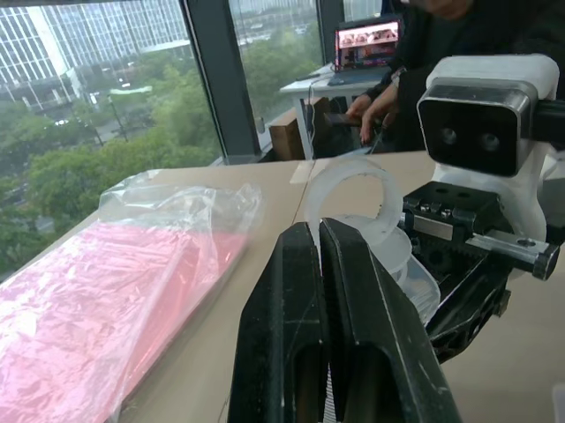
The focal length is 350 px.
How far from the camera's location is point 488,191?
0.490 feet

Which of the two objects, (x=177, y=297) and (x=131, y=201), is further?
(x=131, y=201)

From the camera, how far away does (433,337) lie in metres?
0.111

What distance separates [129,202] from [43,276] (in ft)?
0.486

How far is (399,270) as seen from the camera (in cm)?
13.0

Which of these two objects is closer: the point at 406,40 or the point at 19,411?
the point at 19,411

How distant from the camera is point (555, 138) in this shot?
119mm

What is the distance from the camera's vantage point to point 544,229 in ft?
0.500

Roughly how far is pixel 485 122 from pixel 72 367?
1.130ft

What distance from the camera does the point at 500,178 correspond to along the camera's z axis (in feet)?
0.485

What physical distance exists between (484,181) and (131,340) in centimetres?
29.9

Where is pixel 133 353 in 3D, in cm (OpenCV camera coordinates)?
(-12.8, 12.1, 29.5)

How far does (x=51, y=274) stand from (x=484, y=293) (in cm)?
47.0

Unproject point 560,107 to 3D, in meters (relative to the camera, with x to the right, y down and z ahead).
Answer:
(0.094, -0.036, 0.115)

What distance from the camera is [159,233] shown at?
45.3 cm

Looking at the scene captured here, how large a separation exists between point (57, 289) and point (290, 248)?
41.5 centimetres

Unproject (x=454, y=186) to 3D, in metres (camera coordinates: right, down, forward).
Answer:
(0.079, -0.013, 0.158)

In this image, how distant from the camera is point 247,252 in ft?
1.394

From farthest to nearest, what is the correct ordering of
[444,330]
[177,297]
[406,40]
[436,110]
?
[406,40] → [177,297] → [436,110] → [444,330]

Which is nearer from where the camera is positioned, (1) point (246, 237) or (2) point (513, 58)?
(2) point (513, 58)

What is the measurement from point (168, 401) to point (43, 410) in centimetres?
9.2

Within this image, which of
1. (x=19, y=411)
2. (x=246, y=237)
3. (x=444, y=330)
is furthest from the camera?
(x=246, y=237)

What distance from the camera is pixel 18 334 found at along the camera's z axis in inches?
13.29
